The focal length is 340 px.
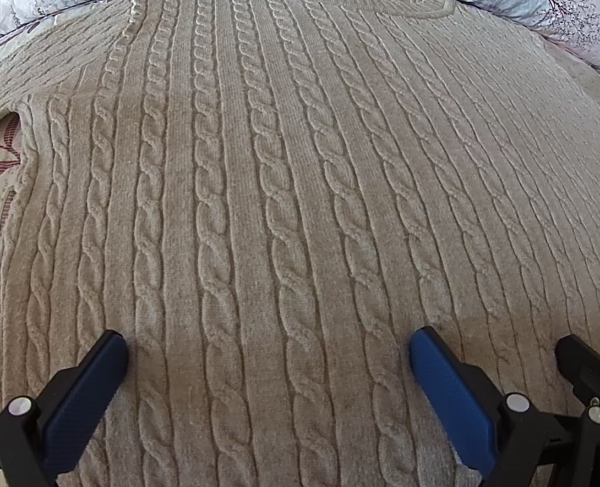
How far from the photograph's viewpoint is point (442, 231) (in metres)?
0.135

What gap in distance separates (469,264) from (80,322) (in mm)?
155

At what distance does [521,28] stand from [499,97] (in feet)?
0.646

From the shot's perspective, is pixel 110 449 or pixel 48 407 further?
pixel 110 449

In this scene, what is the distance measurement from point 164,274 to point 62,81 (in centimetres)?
16.4

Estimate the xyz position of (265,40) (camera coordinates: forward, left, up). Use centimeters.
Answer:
(19.4, 2.0, 13.4)

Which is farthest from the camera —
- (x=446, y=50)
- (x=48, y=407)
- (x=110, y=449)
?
(x=446, y=50)

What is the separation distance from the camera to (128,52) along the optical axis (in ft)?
0.598

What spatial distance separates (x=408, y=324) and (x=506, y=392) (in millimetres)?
52

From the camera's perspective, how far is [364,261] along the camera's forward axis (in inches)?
4.98

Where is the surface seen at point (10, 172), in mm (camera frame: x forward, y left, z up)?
(141, 169, 42)

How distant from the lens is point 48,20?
228 millimetres

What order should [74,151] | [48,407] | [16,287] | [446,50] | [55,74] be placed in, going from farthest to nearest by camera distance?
[446,50] → [55,74] → [74,151] → [16,287] → [48,407]

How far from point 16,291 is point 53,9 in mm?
337

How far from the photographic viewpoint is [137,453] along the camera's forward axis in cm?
8.5

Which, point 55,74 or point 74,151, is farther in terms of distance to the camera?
point 55,74

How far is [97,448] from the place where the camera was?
8.3 cm

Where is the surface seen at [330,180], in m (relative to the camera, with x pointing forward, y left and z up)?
(0.141, -0.013, 0.027)

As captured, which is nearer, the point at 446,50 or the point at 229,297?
the point at 229,297

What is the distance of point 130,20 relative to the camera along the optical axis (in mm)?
199

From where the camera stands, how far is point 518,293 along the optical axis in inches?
4.90

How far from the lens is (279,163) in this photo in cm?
14.3

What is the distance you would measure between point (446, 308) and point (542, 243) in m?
0.071
